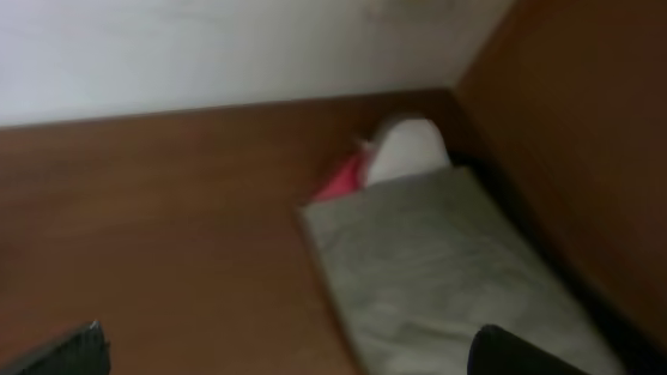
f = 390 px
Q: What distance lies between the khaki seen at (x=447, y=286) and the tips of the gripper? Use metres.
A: 0.355 metres.
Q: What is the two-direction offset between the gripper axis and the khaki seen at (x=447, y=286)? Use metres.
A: 0.164 metres to the right, 0.179 metres down.
